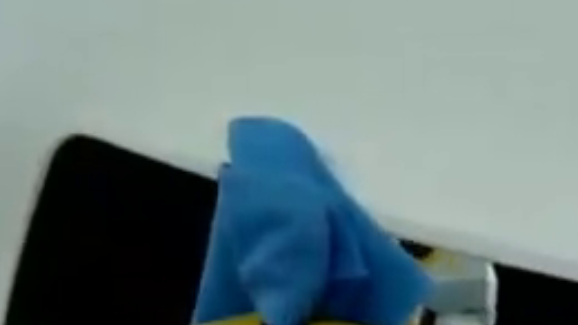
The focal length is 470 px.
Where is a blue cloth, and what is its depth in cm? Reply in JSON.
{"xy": [296, 254], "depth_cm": 10.3}
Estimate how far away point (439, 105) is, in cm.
13.7
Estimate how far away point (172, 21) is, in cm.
17.9
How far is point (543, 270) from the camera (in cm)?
11.2
